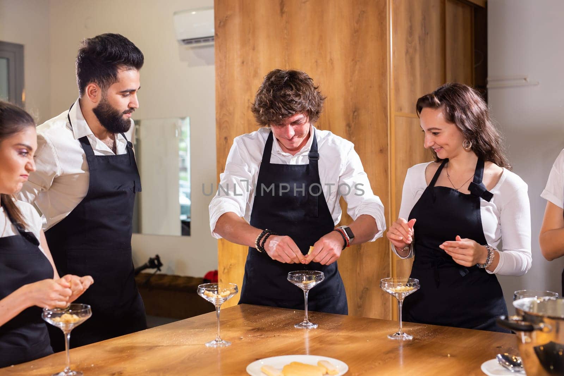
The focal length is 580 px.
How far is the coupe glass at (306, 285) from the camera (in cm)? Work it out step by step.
Opposite edges: (305, 270), (305, 328)
Real span ≈ 20.6 cm
Span in pixels = 328 - 270 = 58 px
Depth = focal length × real span / span in pixels = 580 × 20.6 / 58 = 206.0 cm
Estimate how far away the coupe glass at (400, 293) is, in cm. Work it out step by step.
Opposite edges: (400, 277), (400, 340)
Real span ≈ 20.4 cm
Span in pixels = 340 - 277 = 63 px
Depth = focal length × real span / span in pixels = 580 × 20.4 / 63 = 187.8 cm
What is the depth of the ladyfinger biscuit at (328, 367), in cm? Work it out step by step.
Opposite edges: (320, 360), (335, 374)
Real span ≈ 5.5 cm
Span in pixels = √((335 - 320)² + (374 - 360)²) = 21 px
Depth = focal length × real span / span in pixels = 580 × 5.5 / 21 = 151.9 cm
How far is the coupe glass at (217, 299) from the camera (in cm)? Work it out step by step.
Opposite edges: (217, 282), (217, 347)
Real span ≈ 20.6 cm
Span in pixels = 347 - 282 = 65 px
Depth = focal length × real span / span in pixels = 580 × 20.6 / 65 = 183.8 cm
